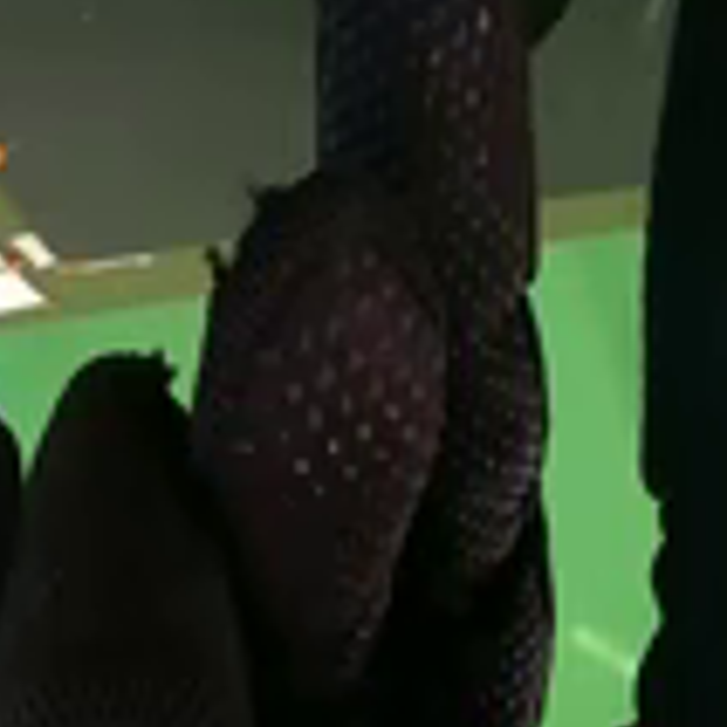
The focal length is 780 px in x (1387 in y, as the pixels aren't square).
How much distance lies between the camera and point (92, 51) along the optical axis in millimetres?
139

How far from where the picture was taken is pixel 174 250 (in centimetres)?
29.0

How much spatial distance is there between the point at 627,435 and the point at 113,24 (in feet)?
3.994

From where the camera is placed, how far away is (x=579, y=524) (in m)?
1.235

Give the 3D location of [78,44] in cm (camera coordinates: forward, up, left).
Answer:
(13.3, 3.2, 5.1)

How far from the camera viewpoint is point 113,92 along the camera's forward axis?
15.6cm

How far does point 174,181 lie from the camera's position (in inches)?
8.43

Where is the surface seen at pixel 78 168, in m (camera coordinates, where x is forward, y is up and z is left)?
(0.189, 0.028, 0.072)

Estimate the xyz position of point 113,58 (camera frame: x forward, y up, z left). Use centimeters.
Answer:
(14.2, 3.2, 4.7)

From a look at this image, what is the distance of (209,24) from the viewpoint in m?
0.137

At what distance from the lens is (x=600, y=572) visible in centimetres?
124.4

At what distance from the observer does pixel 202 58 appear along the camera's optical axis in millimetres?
148

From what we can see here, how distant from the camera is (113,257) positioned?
0.277 m

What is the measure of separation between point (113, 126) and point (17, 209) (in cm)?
5.6
